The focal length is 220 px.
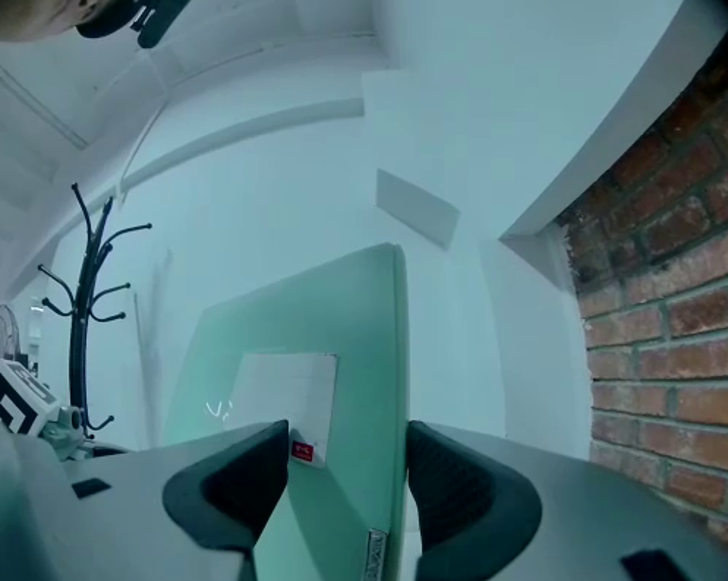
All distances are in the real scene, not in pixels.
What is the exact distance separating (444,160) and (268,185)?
54.4 centimetres

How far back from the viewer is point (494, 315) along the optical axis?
0.372 metres

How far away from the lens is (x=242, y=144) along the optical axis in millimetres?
771

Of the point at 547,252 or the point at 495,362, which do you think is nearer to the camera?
the point at 495,362

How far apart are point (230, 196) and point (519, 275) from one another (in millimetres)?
867

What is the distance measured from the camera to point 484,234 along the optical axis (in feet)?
1.378

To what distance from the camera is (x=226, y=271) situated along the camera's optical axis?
588mm

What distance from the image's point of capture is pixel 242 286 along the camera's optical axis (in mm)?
571

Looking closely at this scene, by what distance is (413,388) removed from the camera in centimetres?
47.5

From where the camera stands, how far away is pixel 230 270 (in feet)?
1.930

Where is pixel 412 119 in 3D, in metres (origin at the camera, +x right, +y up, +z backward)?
(0.135, 0.468, -0.530)

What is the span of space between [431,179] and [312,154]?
46.9cm

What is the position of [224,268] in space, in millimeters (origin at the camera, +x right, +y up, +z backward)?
(-411, 73, -591)

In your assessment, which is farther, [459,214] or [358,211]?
[358,211]

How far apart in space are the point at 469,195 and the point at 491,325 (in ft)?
0.892

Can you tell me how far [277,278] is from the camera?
57.2 centimetres

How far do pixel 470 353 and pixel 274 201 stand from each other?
694mm

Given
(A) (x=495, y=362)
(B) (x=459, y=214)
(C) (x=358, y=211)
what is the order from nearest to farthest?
(A) (x=495, y=362), (B) (x=459, y=214), (C) (x=358, y=211)

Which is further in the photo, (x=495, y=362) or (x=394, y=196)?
(x=394, y=196)

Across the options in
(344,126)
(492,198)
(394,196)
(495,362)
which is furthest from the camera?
(344,126)

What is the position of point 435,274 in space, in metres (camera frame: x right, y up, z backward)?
(0.183, 0.043, -0.558)

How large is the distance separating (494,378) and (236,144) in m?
1.176

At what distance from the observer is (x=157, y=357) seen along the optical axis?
0.513 meters
